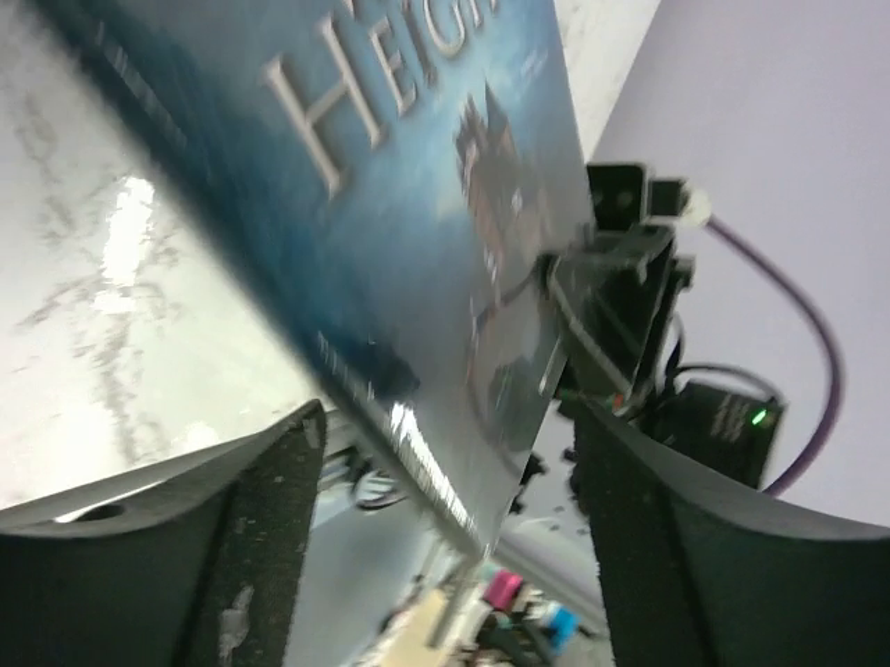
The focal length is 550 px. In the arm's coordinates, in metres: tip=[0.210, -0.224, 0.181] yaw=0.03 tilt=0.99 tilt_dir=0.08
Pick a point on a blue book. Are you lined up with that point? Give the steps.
Blue book: at (376, 153)
Going straight down, the gripper lands at: (443, 401)
Offset right in the image ≈ 0.009 m (measured in the arm's xy plane; from this camera angle, the point appears left of the landing spot)
Offset up in the image ≈ 0.064 m
Image right, in the arm's axes = (cos(yaw), sin(yaw)) = (cos(0.03), sin(0.03)) = (1.000, 0.030)
Image up, in the arm's axes = (-sin(yaw), cos(yaw)) = (-0.030, 1.000)
Move = offset right × image right + offset up × image up = 0.009 × (1.000, 0.030) + 0.064 × (-0.030, 1.000) = (0.007, 0.064) m
Target = tip + move = (0.210, -0.224) + (0.007, 0.064) = (0.217, -0.160) m
Distance to move = √(0.007² + 0.064²) = 0.064 m
Lined up (within 0.02 m)? 0.064 ≥ 0.02, so no
